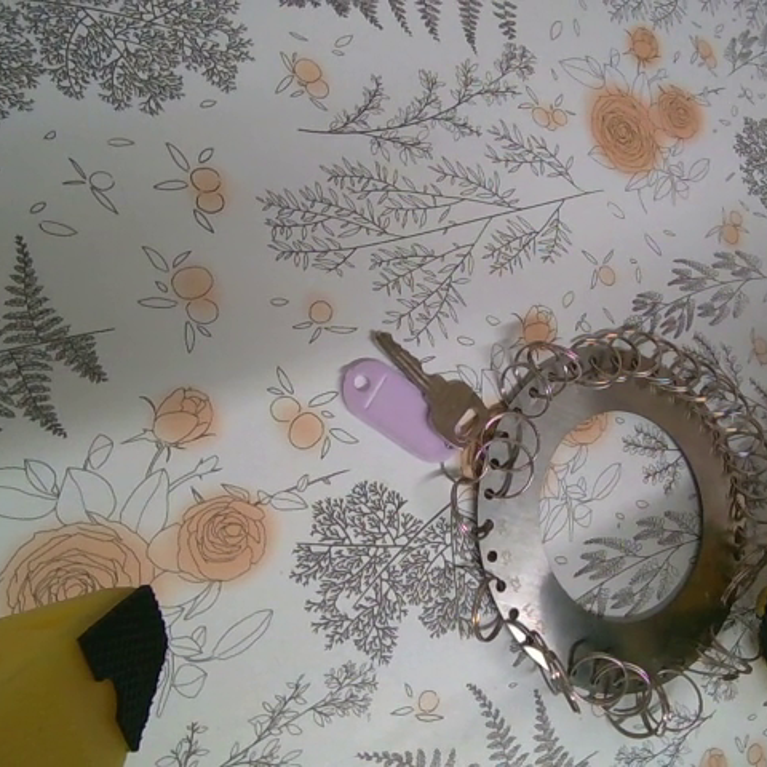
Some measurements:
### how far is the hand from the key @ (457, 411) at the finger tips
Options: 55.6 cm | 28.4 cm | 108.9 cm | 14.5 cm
14.5 cm

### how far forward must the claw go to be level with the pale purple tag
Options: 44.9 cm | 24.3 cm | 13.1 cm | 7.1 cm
13.1 cm

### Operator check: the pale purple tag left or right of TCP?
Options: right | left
left

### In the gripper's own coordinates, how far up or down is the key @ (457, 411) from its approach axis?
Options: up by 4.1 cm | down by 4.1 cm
down by 4.1 cm

